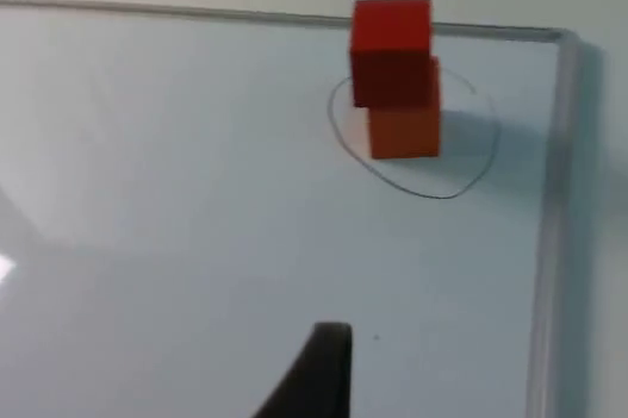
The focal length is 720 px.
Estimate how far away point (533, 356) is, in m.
0.401
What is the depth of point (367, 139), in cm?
52.0
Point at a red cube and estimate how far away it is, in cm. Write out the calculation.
Pixel: (390, 41)
Opposite edges: (351, 55), (430, 51)
Apparent size = sqrt((430 - 351)**2 + (55 - 51)**2) = 79 px
Physical size ~ 4.7 cm
Distance from the camera = focal length * physical size / apparent size = 720 * 4.7 / 79 = 42.8 cm
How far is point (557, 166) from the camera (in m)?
0.489
